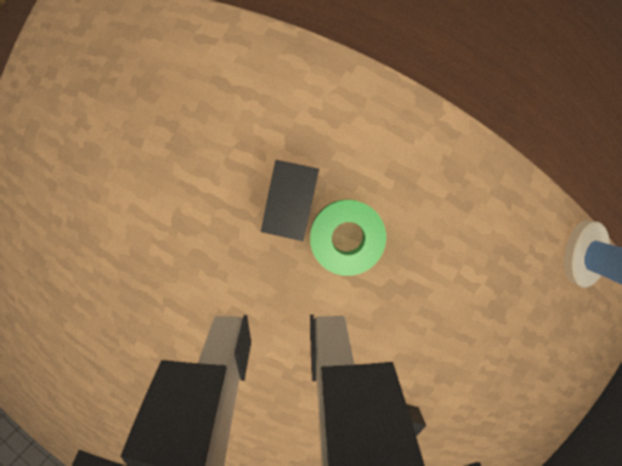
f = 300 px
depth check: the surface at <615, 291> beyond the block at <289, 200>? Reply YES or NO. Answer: YES
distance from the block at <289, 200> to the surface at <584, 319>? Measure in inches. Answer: about 18 in
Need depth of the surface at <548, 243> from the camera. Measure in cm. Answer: about 29 cm
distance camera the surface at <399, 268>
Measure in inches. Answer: about 12 in
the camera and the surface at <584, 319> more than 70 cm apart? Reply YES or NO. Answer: NO
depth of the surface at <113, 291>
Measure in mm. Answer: about 315 mm
